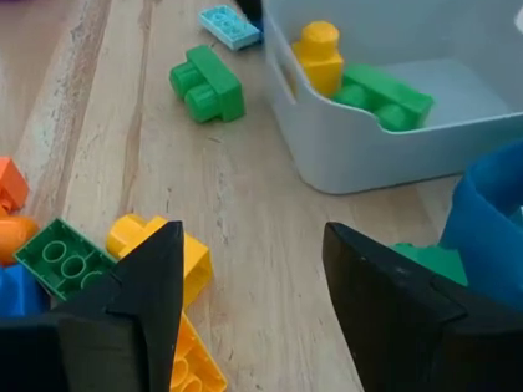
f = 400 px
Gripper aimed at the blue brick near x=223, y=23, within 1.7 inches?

nope

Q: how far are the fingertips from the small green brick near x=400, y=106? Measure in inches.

8.1

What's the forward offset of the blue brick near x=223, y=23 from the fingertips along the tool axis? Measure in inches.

12.6

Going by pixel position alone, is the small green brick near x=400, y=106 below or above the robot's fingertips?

above

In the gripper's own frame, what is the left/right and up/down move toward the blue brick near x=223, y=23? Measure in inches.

0.3 left, then 2.1 up

